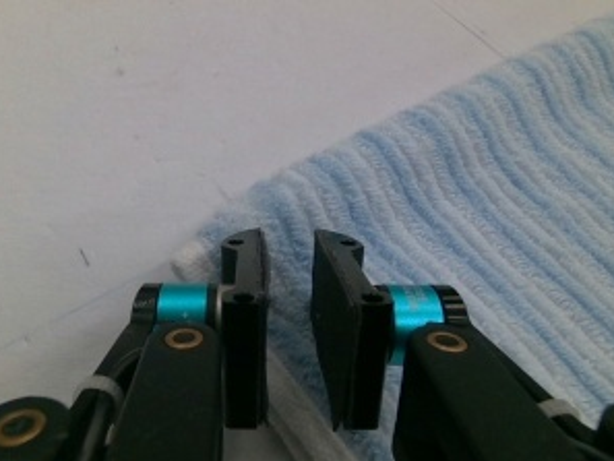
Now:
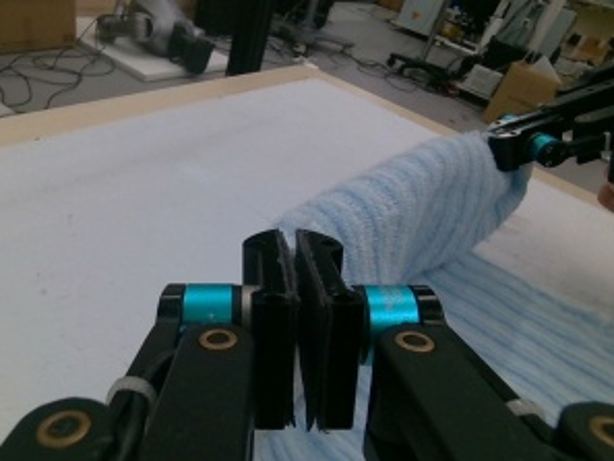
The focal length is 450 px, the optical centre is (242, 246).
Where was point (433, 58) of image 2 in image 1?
out of view
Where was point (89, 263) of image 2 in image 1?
[188, 44]
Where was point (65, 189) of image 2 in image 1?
out of view
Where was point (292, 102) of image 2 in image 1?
out of view
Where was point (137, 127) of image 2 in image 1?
out of view
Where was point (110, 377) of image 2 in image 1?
[195, 206]
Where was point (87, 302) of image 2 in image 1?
[178, 97]
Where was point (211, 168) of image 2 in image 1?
out of view
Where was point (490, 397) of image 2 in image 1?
on the gripper
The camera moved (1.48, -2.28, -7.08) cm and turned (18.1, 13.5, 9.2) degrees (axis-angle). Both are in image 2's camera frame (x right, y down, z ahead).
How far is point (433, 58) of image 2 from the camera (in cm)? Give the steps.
Match in image 1: out of view, so can't triangulate
Depth ~ 348.0 cm
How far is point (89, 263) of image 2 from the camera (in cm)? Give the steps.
Match in image 1: (188, 44)
Lens distortion: small
With the camera's turn undone = (188, 44) rotated by (-18.1, -13.5, -9.2) degrees = (64, 210)
Disparity in y = 210 - 263 = -53 px
Pixels from centre = 210 - 246 = -36 px
Depth = (focal length * move down - pixels from centre * move ahead) / disparity = (450 * (-2.28) - (-36) * (-7.08)) / (-53) = (-1026 - 254.88) / (-53) = -1280.88 / (-53) = 24.2 cm
